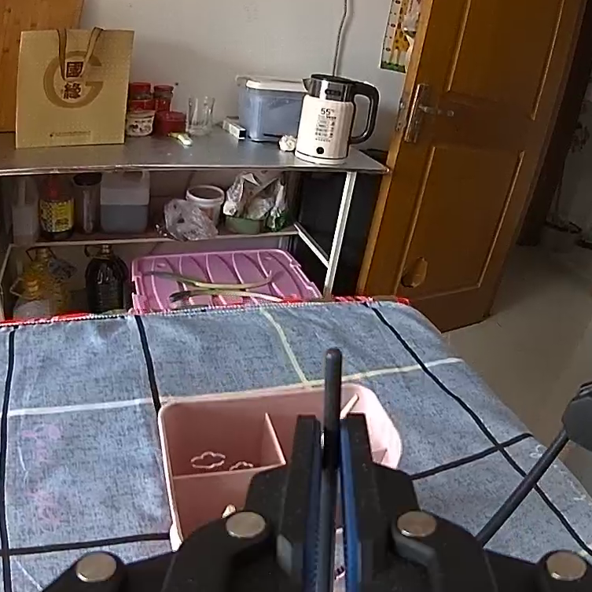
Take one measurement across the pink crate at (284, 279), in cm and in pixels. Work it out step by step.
Actual size ≈ 53.2 cm
Opposite edges: (134, 285), (303, 272)
Size in pixels = √((303 - 134)² + (285 - 272)²) = 169 px
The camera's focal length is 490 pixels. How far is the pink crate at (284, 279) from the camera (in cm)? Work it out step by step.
Depth = focal length · actual size / size in pixels = 490 · 53.2 / 169 = 154.2 cm
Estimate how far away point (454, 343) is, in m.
1.974
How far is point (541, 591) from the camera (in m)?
0.061
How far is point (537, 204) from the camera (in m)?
3.098
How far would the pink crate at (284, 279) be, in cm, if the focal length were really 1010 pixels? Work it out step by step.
Depth = focal length · actual size / size in pixels = 1010 · 53.2 / 169 = 317.9 cm
